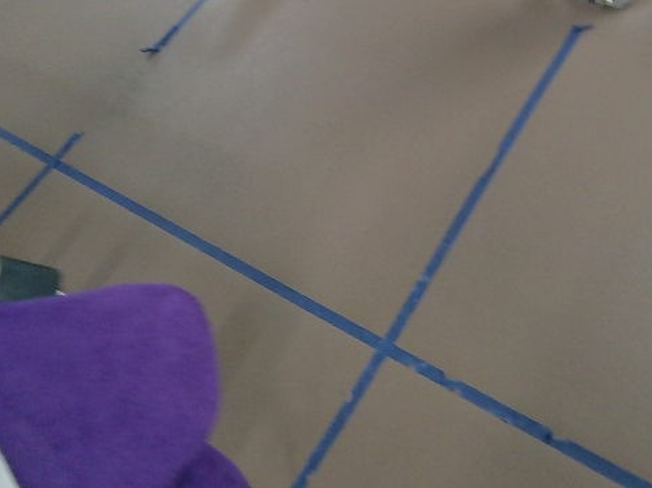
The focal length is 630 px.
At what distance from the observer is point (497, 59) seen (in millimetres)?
563

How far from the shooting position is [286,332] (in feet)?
1.612

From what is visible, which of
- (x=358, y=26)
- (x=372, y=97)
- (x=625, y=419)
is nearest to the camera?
(x=625, y=419)

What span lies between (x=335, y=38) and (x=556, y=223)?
0.970ft

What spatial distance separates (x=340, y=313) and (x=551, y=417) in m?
0.168

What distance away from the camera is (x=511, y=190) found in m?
0.498

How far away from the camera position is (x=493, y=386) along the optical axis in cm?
43.3

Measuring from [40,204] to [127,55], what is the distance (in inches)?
7.60

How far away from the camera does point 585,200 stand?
1.567 ft

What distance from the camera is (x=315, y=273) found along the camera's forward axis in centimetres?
50.9

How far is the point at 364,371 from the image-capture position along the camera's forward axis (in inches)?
18.16

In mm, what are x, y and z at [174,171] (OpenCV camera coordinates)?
(-141, -68, 596)

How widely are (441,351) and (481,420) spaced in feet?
0.180

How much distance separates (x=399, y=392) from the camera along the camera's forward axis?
1.469 ft

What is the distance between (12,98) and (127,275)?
0.297 meters

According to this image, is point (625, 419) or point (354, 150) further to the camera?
point (354, 150)

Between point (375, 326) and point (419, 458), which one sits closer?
point (419, 458)

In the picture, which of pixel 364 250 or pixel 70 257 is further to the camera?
pixel 70 257

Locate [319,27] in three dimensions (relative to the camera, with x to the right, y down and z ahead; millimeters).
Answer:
(-7, -223, 639)

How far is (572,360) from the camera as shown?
1.401 ft

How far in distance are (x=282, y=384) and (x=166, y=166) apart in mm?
249

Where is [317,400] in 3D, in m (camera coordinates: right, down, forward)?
(-0.006, 0.113, 0.460)

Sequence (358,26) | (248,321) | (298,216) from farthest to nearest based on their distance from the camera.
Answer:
(358,26), (298,216), (248,321)
